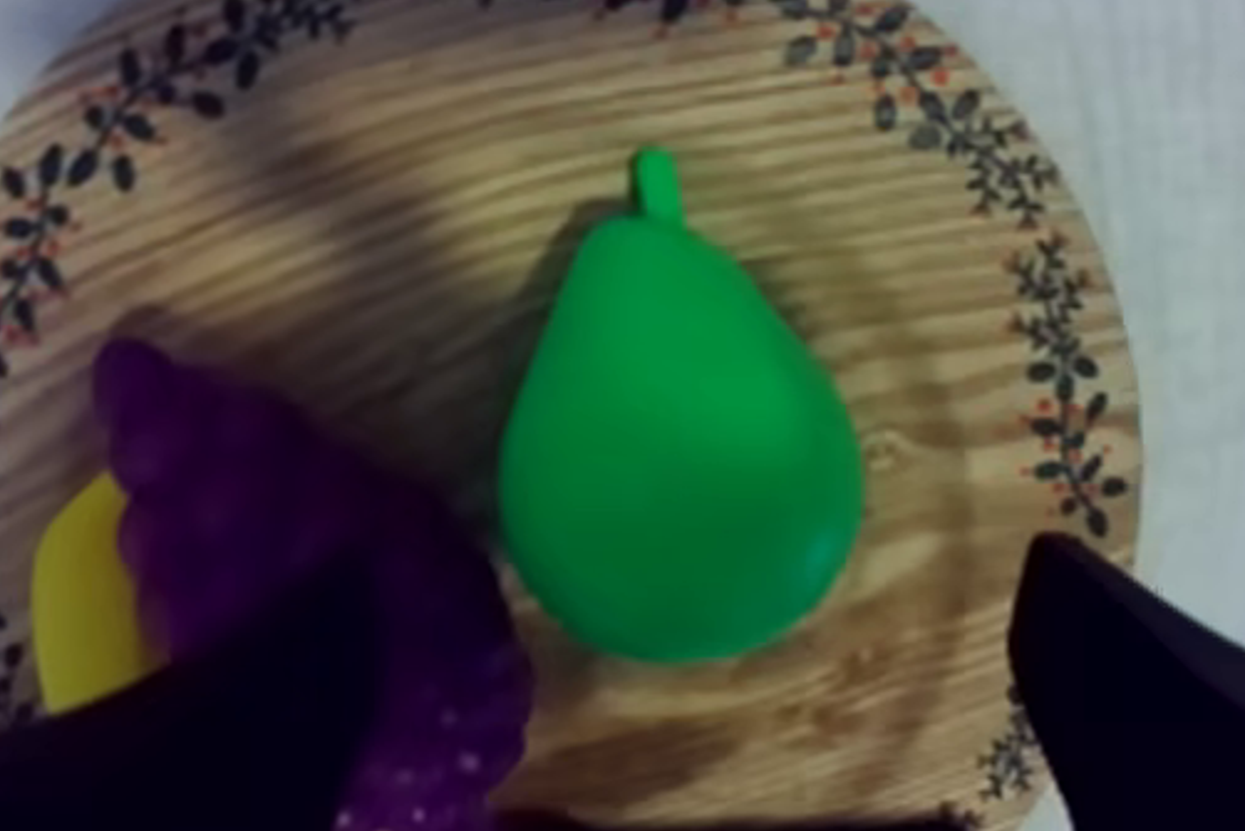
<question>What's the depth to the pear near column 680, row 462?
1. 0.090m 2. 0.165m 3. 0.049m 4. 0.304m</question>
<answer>2. 0.165m</answer>
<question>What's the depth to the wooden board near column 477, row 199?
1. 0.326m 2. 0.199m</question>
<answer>2. 0.199m</answer>
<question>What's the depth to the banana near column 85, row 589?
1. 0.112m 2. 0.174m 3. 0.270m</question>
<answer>2. 0.174m</answer>
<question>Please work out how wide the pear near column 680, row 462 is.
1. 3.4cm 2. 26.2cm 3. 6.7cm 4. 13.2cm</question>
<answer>3. 6.7cm</answer>
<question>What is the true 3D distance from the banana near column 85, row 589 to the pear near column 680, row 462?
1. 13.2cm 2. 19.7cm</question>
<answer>1. 13.2cm</answer>
